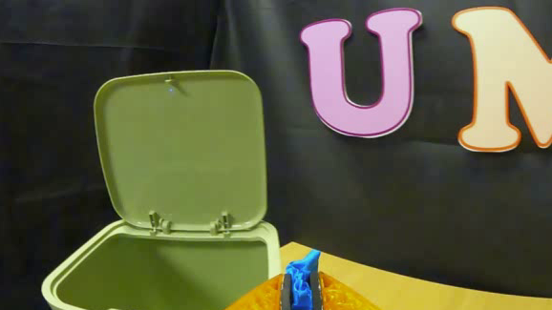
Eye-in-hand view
depth of the blue paper located at column 302, row 298
A rough figure will do. Don't use digits.

twelve centimetres

If I'm looking through this camera, how far away is the surface at column 202, row 40? A rough figure will do. Don't use digits.

ninety-nine centimetres

dist the surface at column 202, row 40 to the blue paper located at column 302, row 298? A rough figure will do. Don't use digits.

one hundred five centimetres

